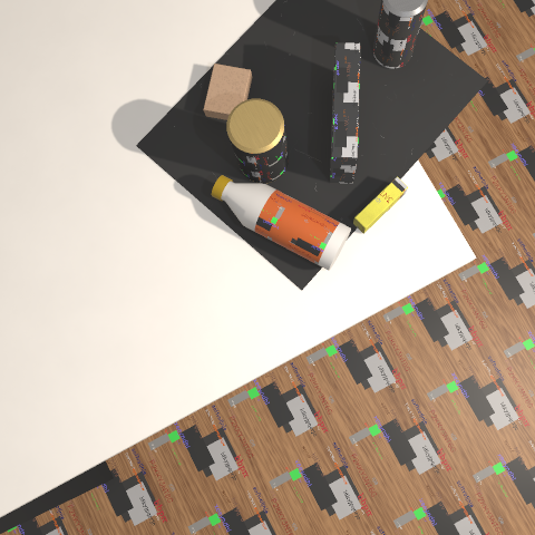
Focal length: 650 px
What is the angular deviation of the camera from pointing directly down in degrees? 11
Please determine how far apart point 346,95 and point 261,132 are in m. 0.114
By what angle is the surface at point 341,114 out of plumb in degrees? 90
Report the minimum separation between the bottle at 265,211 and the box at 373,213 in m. 0.013
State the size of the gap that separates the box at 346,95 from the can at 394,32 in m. 0.037
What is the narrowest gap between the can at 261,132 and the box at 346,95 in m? 0.055
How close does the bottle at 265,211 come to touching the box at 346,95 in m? 0.049
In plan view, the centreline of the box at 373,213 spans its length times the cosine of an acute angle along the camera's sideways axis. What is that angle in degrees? 44
